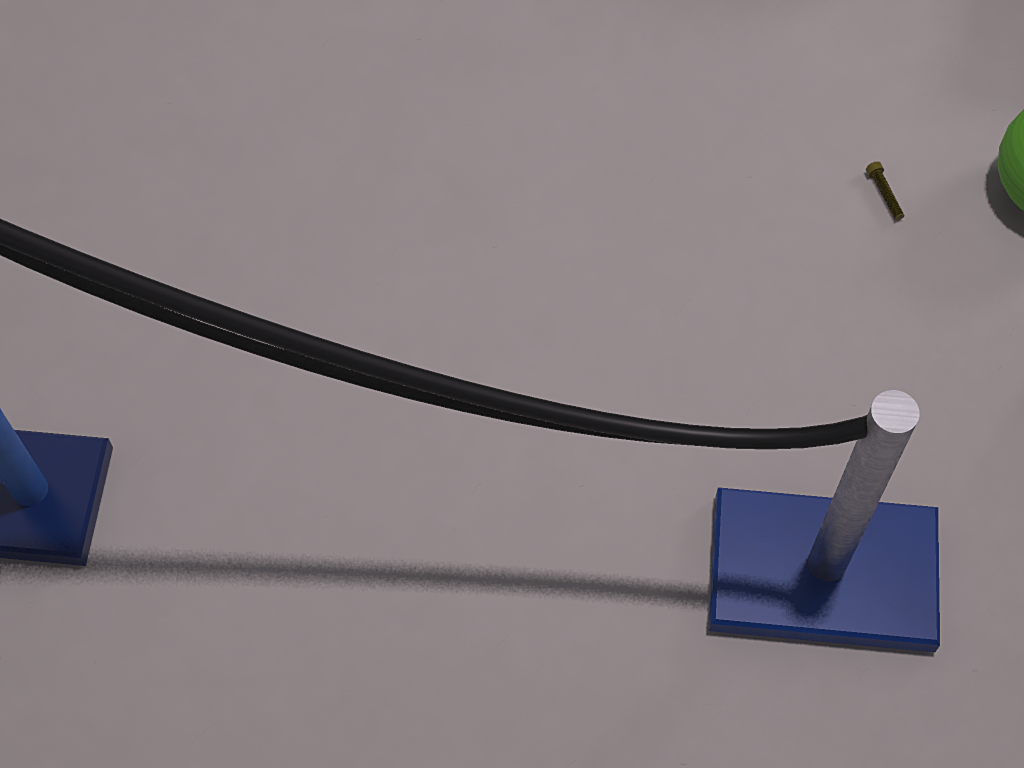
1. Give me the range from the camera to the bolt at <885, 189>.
932 mm.
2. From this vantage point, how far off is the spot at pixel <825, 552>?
792 mm.
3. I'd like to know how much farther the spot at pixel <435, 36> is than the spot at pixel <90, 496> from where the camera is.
148 mm.
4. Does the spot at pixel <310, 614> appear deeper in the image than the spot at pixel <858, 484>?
Yes.
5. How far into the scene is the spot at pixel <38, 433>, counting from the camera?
859 mm.
